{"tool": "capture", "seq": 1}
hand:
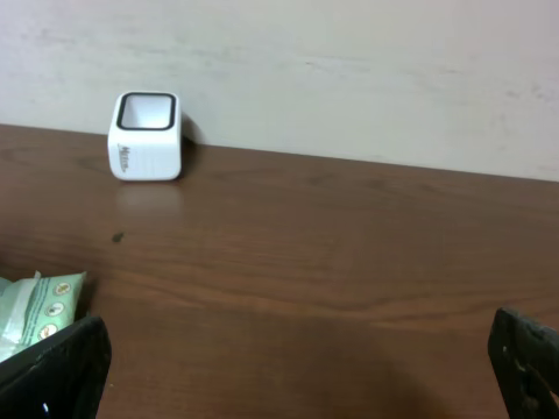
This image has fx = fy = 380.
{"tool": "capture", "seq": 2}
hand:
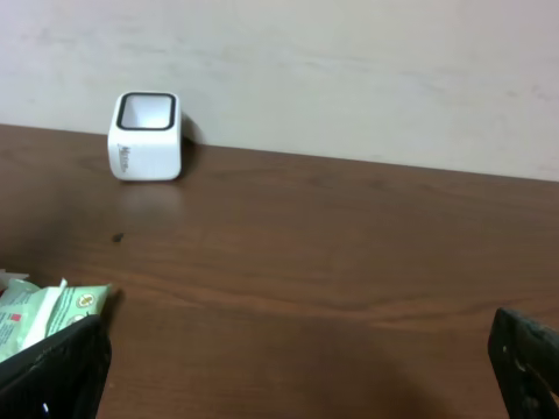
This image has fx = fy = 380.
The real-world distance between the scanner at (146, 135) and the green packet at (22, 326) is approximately 27 cm.
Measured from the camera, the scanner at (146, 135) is 48 cm away.
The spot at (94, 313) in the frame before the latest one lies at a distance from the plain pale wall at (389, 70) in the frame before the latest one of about 46 cm.
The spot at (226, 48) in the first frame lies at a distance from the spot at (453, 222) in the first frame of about 39 cm.
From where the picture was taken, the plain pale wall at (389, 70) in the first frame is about 52 cm away.
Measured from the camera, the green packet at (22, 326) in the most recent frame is 26 cm away.
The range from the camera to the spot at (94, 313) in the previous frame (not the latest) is 31 cm.
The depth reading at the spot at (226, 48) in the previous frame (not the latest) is 53 cm.
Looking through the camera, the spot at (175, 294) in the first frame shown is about 34 cm away.
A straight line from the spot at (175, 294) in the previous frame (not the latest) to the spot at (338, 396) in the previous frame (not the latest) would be 16 cm long.
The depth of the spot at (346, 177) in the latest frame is 56 cm.
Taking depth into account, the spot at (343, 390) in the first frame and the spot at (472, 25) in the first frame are 48 cm apart.
